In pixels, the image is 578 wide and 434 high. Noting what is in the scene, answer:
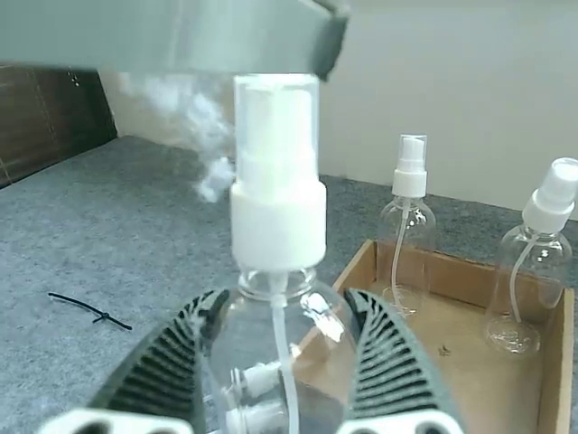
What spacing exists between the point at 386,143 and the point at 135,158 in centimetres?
40.5

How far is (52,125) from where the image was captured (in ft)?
2.13

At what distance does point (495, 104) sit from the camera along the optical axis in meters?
0.40

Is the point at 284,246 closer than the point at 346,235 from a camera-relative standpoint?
Yes

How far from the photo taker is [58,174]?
0.63m

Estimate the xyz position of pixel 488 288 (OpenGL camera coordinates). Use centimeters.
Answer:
(14.7, -5.6, -31.8)

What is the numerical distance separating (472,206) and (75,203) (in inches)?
19.67

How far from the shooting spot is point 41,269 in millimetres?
427

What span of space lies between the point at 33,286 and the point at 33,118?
1.131 ft

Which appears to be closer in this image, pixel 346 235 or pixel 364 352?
pixel 364 352

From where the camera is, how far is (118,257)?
1.420 feet

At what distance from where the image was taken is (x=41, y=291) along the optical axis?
1.300 feet

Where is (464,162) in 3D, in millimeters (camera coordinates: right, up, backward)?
(182, 61, -448)

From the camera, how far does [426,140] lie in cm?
45.8

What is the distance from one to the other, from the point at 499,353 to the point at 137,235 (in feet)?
1.25

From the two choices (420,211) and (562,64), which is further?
(562,64)

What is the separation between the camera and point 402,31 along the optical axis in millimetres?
413
